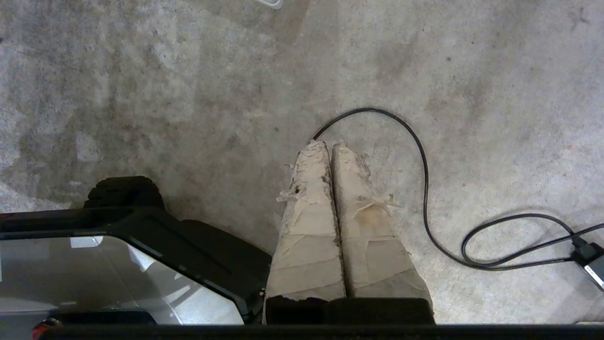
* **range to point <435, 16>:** 46.2 cm
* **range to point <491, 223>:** 55.1 cm
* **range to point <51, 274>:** 32.5 cm
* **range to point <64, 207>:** 58.5 cm
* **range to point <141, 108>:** 52.4 cm
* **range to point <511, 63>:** 47.5 cm
